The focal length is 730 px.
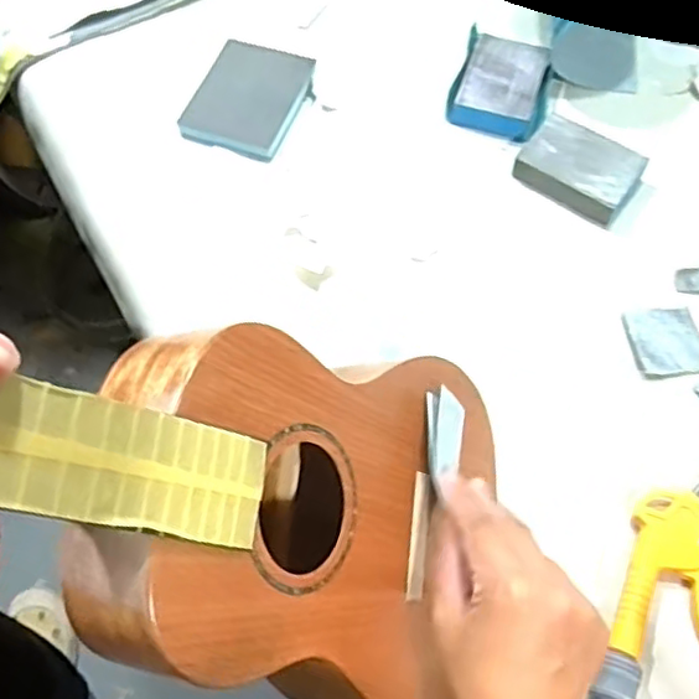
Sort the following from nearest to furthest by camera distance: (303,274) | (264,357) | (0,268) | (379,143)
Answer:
(264,357) < (303,274) < (379,143) < (0,268)

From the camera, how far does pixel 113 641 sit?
0.284 m

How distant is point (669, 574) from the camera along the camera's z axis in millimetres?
493

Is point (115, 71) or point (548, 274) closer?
point (548, 274)

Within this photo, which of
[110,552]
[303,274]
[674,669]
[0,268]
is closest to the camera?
[110,552]

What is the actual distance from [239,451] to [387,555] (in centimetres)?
12.5

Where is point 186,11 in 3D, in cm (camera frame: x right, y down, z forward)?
(-16.9, -35.1, 75.6)

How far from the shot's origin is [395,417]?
1.276ft

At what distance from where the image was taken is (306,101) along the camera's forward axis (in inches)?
27.55

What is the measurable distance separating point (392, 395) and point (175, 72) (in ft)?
1.562

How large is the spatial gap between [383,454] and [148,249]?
0.353 metres

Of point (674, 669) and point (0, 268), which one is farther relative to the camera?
point (0, 268)

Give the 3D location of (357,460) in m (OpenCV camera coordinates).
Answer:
(0.004, 0.056, 0.367)

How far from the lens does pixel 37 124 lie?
716 mm

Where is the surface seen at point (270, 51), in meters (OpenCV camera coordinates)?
(-0.078, -0.294, 0.716)

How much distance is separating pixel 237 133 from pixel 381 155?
0.137 m

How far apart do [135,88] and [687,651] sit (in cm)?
66.4

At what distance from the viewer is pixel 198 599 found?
0.282 metres

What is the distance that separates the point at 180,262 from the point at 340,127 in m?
0.202

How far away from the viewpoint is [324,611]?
1.105 feet

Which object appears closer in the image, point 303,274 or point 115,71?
point 303,274

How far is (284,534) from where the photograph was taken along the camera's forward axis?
411 millimetres

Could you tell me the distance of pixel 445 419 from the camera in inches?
16.45
